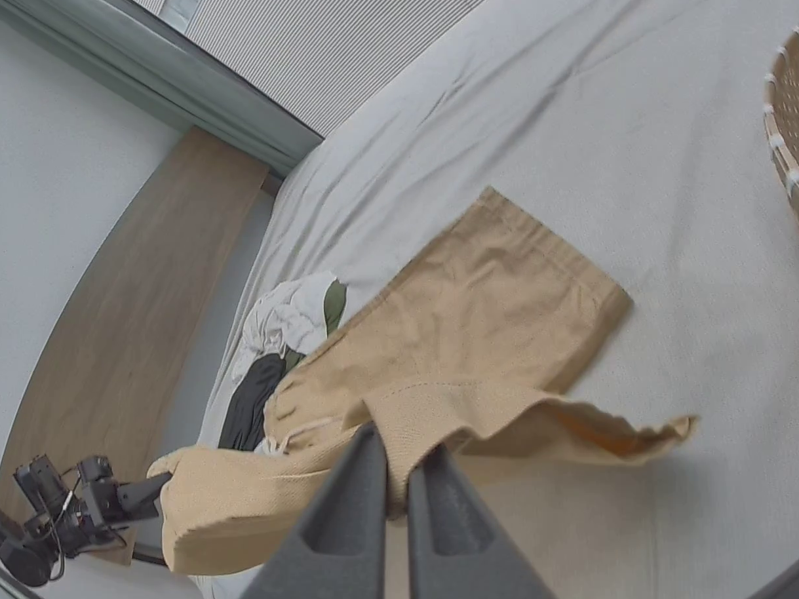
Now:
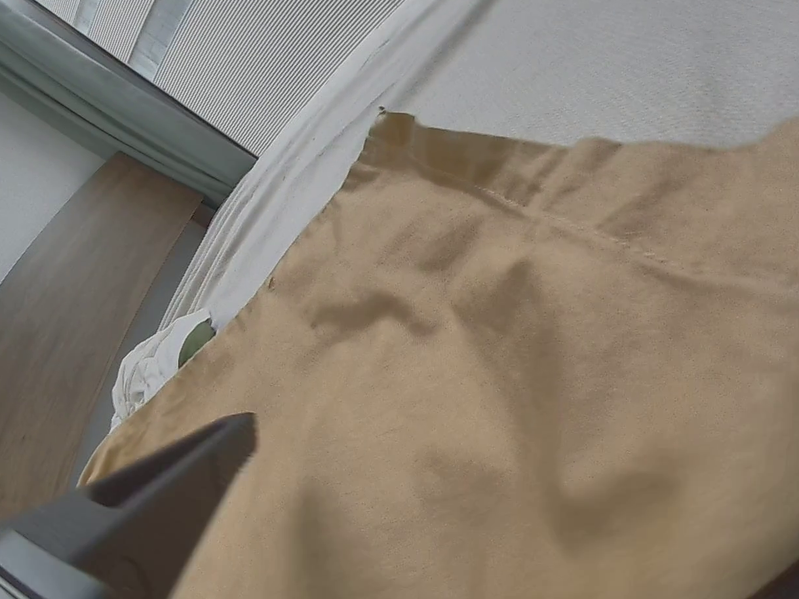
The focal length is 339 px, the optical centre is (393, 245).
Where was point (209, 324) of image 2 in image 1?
[340, 283]
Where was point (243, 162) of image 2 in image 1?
[302, 135]
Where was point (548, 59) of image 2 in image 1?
[565, 182]
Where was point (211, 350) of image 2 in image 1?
[375, 299]
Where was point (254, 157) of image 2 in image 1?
[316, 134]
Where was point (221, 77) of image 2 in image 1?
[292, 65]
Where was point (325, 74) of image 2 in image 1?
[386, 69]
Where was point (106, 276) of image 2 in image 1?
[194, 238]
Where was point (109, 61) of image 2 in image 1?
[185, 45]
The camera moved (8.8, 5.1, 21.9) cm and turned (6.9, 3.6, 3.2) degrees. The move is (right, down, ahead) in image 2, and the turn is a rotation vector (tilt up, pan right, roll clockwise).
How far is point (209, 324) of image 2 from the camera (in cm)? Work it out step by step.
Same point in image 1: (340, 283)
Lens distortion: too large to triangulate
Depth ≈ 36.9 cm
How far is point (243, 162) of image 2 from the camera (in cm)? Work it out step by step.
Same point in image 1: (302, 135)
Lens distortion: too large to triangulate
Depth ≈ 115.7 cm
